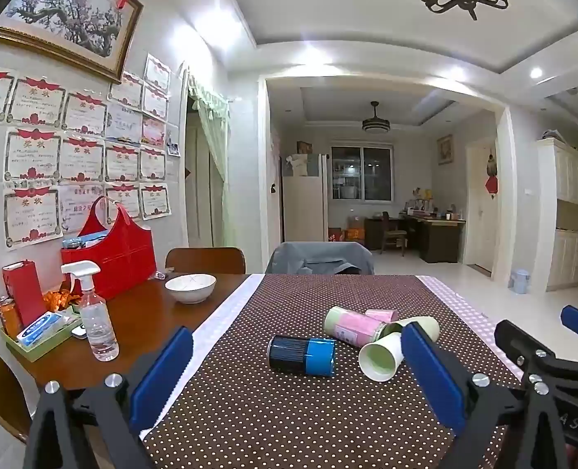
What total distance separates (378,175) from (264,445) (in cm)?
538.9

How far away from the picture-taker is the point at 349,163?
5.106 metres

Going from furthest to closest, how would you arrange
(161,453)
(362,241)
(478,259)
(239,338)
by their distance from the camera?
(362,241)
(478,259)
(239,338)
(161,453)

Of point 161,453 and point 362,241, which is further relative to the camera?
point 362,241

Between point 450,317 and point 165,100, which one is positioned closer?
point 450,317

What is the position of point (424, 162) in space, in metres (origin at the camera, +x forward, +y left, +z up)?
(4.765, -2.887, 1.605)

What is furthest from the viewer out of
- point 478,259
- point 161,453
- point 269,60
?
point 478,259

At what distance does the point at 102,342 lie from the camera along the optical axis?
0.389 metres

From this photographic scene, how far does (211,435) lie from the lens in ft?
0.819

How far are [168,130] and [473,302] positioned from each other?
3.114 meters

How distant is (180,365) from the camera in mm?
92

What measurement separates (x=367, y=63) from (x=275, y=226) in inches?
94.50

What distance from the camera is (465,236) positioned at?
11.337 feet

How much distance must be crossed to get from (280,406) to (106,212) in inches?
43.40

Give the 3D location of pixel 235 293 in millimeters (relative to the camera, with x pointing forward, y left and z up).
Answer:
(809, 177, -192)

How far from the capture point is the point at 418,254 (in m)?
4.237

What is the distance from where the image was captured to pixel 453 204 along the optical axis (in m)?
3.881

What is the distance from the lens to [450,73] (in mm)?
2008

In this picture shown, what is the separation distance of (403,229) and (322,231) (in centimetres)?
178.4

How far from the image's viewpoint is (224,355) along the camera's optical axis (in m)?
0.455

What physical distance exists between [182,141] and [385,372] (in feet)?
6.004

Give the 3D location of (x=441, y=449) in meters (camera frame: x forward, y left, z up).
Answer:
(0.186, -0.193, -0.267)
